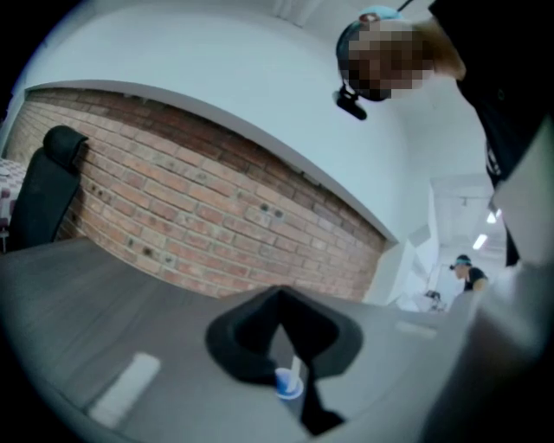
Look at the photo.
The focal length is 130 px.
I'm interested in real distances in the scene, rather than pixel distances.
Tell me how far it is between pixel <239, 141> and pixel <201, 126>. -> 174 mm
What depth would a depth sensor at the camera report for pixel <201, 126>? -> 422 mm
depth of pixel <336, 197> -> 693 mm
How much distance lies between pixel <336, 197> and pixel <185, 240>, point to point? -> 752 mm
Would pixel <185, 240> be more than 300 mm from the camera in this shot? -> yes
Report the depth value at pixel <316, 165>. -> 475 mm
